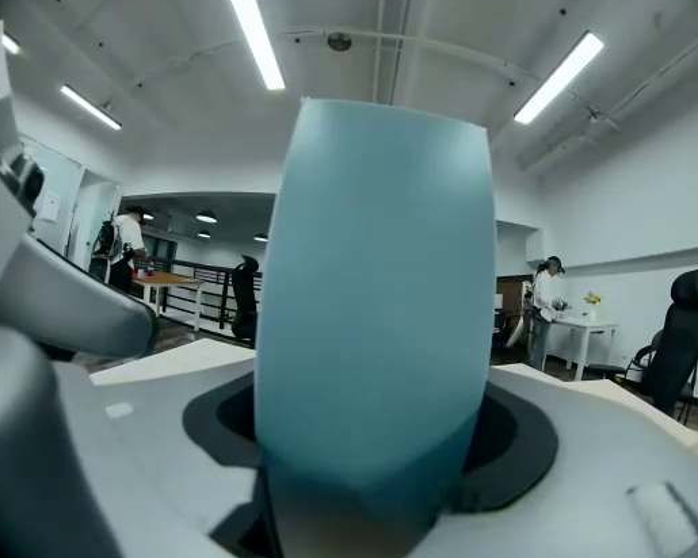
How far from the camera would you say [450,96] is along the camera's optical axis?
1.80m

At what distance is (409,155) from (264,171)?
3.28 metres

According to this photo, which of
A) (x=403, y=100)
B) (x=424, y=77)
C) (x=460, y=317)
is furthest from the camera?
(x=403, y=100)

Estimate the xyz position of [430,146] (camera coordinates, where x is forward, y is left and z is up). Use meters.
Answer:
(0.055, -0.026, 0.042)

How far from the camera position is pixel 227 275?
2.78 m

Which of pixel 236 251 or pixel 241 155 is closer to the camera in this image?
pixel 241 155

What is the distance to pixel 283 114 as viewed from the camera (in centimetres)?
262.5

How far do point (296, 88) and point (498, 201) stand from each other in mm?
3353

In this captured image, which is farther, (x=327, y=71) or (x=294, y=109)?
(x=294, y=109)

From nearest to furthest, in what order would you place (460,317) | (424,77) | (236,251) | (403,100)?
(460,317), (424,77), (403,100), (236,251)

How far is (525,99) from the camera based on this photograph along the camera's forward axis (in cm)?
139.2

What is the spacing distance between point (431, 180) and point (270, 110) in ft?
12.66

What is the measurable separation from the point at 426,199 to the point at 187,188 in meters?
4.12

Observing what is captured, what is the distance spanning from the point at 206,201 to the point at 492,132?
20.544ft

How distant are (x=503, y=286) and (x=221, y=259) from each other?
642.1cm

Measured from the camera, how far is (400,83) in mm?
1763

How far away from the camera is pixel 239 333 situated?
1.91 m

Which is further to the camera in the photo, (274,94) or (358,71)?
(274,94)

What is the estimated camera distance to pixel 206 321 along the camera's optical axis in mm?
2888

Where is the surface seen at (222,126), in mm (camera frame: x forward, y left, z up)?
(2710, 2251, 2560)

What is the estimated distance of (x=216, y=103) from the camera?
7.797 feet

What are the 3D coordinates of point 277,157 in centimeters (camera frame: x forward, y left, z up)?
(266.2, 109.5, 176.7)

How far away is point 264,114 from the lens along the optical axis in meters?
2.65
